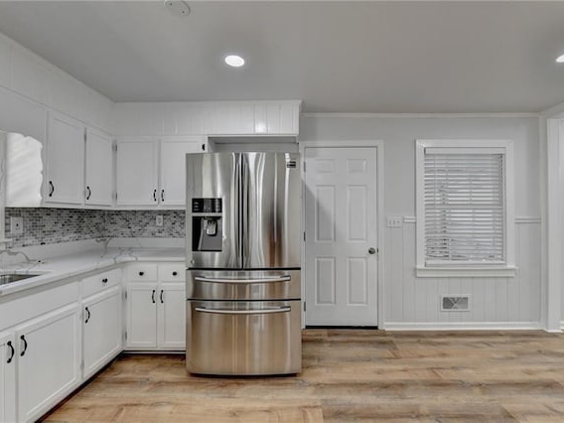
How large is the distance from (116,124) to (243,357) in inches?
98.1

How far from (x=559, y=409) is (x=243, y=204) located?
102 inches

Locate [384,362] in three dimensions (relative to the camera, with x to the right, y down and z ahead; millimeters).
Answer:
(891, 1309, 2649)

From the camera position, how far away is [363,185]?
3.43 metres

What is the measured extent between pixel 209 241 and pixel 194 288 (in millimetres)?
382

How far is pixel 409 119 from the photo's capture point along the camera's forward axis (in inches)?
134

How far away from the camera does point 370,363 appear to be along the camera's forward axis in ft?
8.65

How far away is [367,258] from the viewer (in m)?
3.42

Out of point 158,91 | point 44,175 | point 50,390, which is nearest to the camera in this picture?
point 50,390

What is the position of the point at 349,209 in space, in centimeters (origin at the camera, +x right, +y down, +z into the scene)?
(75, -3, 343)

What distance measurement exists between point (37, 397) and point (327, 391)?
1.81m

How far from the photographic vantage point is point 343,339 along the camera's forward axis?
124 inches

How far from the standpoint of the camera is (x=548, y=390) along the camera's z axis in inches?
87.2

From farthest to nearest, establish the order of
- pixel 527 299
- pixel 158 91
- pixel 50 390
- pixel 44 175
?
1. pixel 527 299
2. pixel 158 91
3. pixel 44 175
4. pixel 50 390

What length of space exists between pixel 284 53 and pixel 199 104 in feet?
4.12

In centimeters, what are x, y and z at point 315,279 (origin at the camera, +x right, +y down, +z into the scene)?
(37, 76, 344)

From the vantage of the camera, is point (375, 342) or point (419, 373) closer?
point (419, 373)

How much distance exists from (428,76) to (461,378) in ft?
7.88

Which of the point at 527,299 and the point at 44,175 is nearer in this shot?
the point at 44,175

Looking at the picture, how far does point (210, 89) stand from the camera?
272 centimetres

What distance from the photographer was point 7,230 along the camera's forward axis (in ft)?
7.48

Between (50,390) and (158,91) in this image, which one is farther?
(158,91)

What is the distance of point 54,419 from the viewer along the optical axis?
197 cm
